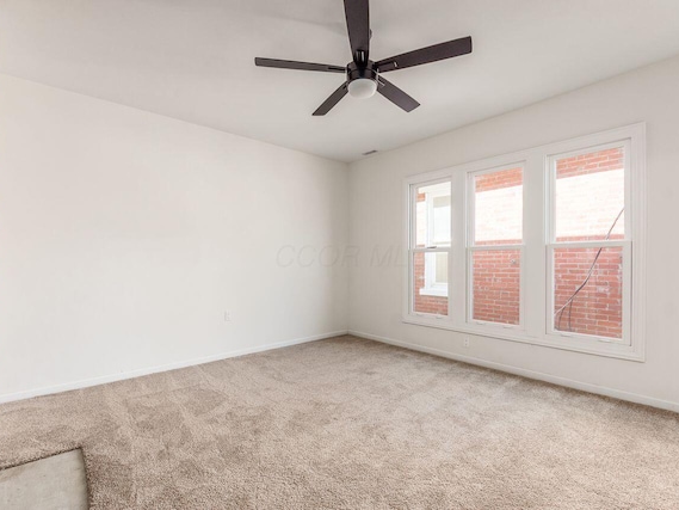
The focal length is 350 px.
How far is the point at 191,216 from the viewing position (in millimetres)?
4073

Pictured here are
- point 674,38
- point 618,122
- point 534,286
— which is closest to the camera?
point 674,38

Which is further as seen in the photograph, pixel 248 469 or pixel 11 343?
pixel 11 343

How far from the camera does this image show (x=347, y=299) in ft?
18.4

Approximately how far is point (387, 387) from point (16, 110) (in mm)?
3993

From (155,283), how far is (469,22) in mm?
3673

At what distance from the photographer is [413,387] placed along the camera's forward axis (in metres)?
3.28

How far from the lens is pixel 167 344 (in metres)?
3.88

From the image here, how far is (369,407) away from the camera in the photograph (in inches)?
112

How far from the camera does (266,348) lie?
184 inches

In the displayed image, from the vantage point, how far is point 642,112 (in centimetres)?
281

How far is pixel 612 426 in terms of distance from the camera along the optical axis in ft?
8.03

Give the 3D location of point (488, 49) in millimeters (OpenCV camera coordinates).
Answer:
(1093, -1501, 2559)

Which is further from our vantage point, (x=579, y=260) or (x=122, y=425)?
(x=579, y=260)

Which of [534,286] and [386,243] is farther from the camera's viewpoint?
[386,243]

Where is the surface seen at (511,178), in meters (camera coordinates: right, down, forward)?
(1.86, -0.83, 3.78)

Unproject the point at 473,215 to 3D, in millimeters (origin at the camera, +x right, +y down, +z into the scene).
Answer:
(1553, -456, 4060)

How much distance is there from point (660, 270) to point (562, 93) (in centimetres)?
176

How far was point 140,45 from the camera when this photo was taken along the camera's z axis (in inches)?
103

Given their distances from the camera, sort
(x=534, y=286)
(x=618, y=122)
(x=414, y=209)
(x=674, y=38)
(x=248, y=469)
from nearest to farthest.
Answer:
(x=248, y=469)
(x=674, y=38)
(x=618, y=122)
(x=534, y=286)
(x=414, y=209)

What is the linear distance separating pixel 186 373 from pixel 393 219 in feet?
10.4

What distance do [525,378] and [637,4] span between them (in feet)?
10.1

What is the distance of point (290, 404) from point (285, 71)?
8.90ft
